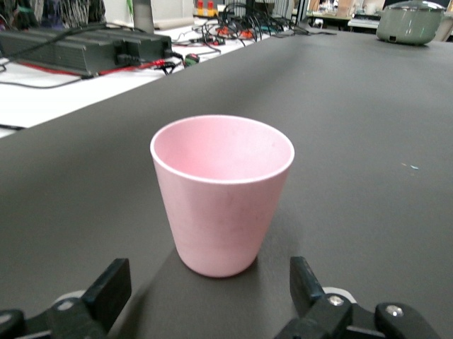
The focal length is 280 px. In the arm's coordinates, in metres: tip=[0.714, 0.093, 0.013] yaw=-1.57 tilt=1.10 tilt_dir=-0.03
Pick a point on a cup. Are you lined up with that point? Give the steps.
Cup: at (221, 194)
Spot straight below the gripper: (211, 275)
Offset right in the image ≈ 0.004 m
Offset up in the image ≈ -0.009 m (as if seen from straight overhead; perspective puts the point's pixel above the landing spot)
Image right, in the arm's axes = (cos(yaw), sin(yaw)) = (cos(-1.57), sin(-1.57)) = (0.001, -1.000)
Image up, in the arm's axes = (-sin(yaw), cos(yaw)) = (1.000, 0.001)
Move = offset right × image right + offset up × image up = 0.004 × (0.001, -1.000) + (-0.009) × (1.000, 0.001) = (-0.009, -0.004) m
Target = tip + move = (0.714, 0.093) + (-0.009, -0.004) = (0.705, 0.089) m
Length of the move = √((-0.009)² + (-0.004)²) = 0.010 m
Lined up (within 0.02 m)? 0.010 < 0.02, so yes
